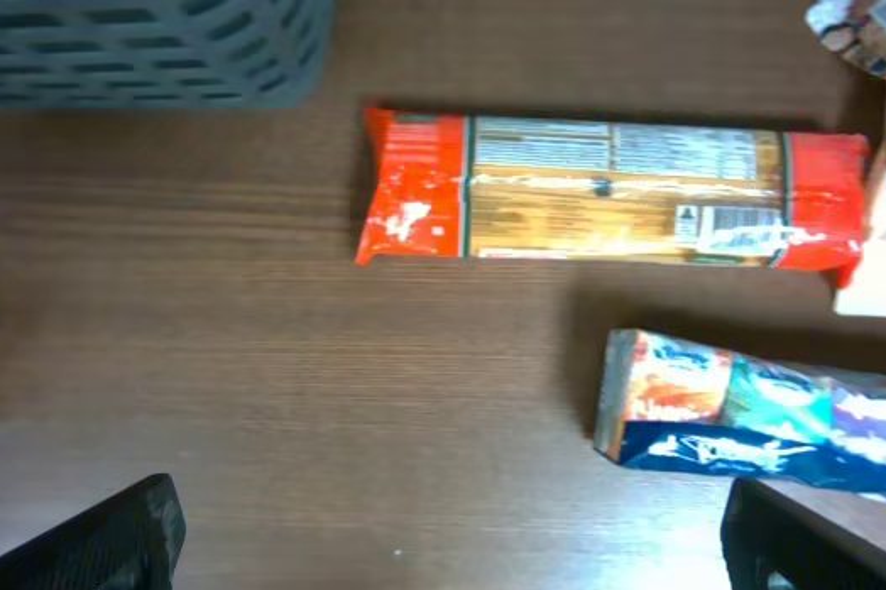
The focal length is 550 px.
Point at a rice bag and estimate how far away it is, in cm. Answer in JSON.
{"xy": [501, 186], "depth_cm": 30.8}
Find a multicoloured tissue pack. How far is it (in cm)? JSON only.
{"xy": [712, 411], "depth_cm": 27.8}
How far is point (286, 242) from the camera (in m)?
0.34
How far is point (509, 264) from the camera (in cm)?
34.1
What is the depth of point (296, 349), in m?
0.34
